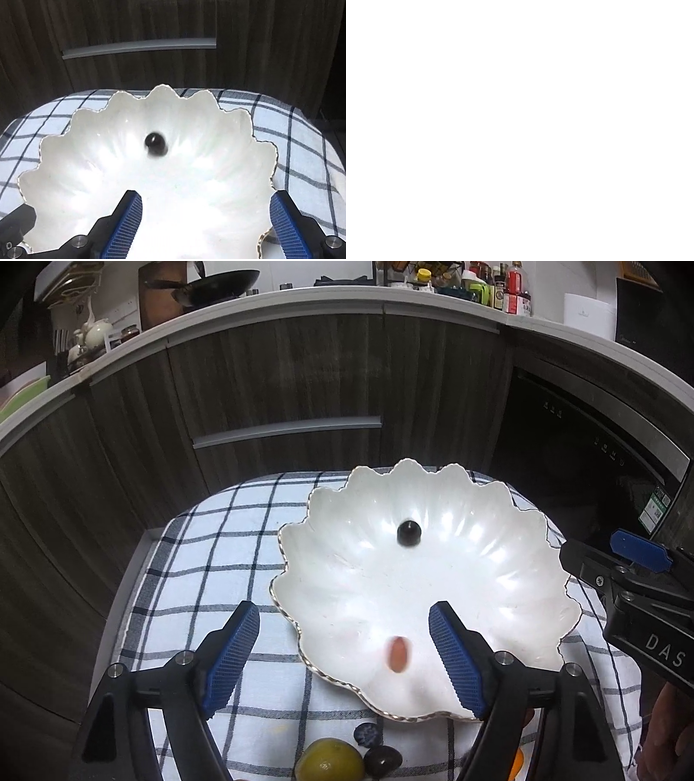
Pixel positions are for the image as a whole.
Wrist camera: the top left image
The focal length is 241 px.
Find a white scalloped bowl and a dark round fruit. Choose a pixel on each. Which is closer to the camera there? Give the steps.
White scalloped bowl: at (78, 172), depth: about 27.7 cm
Dark round fruit: at (156, 144), depth: about 30.9 cm
Depths: 27.7 < 30.9
Closer: white scalloped bowl
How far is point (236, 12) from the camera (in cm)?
66.4
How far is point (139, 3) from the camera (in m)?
0.647
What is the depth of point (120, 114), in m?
0.314
